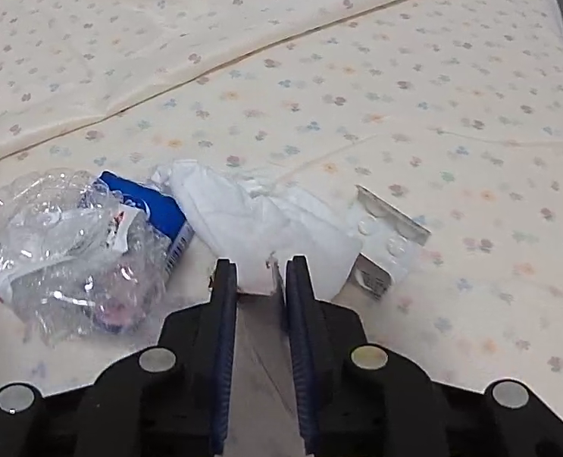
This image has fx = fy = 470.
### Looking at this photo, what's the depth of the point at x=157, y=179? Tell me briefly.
243 millimeters, roughly.

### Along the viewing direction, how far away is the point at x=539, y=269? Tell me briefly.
Around 217 millimeters.

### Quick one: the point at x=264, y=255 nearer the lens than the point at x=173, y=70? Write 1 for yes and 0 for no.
1

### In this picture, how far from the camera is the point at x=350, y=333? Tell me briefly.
That's 96 millimeters.

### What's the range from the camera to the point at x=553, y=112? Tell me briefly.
It's about 280 millimeters away.

